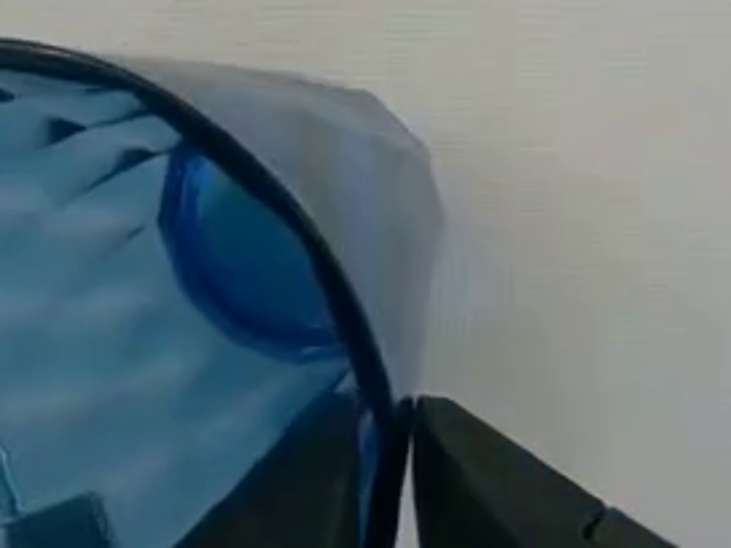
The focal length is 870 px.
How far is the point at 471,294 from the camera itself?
0.723 feet

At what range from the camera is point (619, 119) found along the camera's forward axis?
22.0 centimetres

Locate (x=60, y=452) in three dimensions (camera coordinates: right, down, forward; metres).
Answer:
(-0.045, 0.026, 0.126)

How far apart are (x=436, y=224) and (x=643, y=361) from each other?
6.2cm

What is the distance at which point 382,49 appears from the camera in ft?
0.72

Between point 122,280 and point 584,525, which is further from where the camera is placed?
point 122,280

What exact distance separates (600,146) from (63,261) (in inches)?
5.55

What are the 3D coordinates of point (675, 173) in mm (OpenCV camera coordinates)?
(76, -25, 220)

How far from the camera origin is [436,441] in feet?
0.31

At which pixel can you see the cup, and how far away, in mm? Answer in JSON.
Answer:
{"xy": [73, 326], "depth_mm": 131}

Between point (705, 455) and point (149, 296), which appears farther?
point (705, 455)

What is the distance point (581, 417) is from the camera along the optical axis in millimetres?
221

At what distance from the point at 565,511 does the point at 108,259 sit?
3.31 inches

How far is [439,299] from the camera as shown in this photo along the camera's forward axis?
220mm

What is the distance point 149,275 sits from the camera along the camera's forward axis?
135 millimetres

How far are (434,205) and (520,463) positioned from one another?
13.8 centimetres

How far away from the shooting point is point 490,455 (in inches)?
3.47

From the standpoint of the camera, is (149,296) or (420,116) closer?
(149,296)
